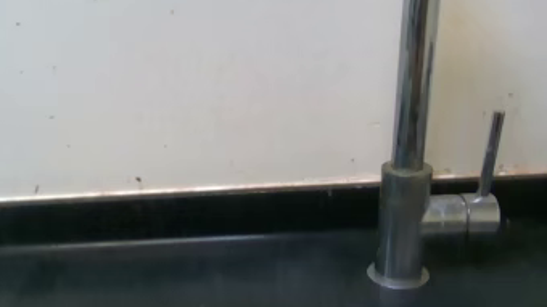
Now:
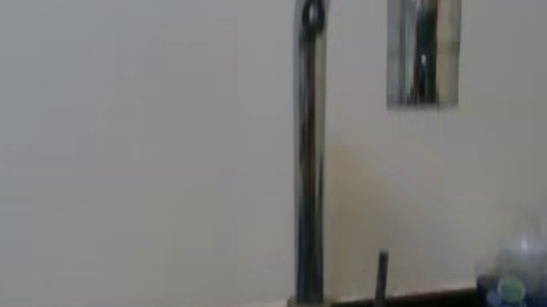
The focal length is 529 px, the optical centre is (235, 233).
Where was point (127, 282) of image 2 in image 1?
[211, 146]
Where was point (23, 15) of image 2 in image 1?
out of view
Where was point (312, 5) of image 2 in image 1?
out of view
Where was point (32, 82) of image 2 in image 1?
out of view
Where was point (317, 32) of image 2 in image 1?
out of view
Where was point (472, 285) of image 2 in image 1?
out of view
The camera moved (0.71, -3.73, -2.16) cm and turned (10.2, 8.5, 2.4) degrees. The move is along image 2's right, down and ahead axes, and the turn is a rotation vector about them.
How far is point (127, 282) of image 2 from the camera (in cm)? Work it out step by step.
Same point in image 1: (211, 146)
Lens distortion: small
With the camera's turn undone = (211, 146) rotated by (-10.2, -8.5, -2.4) degrees = (130, 243)
Disparity in y = 243 - 282 = -39 px
Pixels from centre = 243 - 233 = 10 px
Depth = (focal length * move down - pixels from centre * move ahead) / disparity = (529 * (-3.73) - 10 * (-2.16)) / (-39) = (-1973.17 - (-21.6)) / (-39) = -1951.57 / (-39) = 50.0 cm
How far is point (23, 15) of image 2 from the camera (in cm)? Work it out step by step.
Same point in image 1: out of view, so can't triangulate
Depth: about 43.0 cm
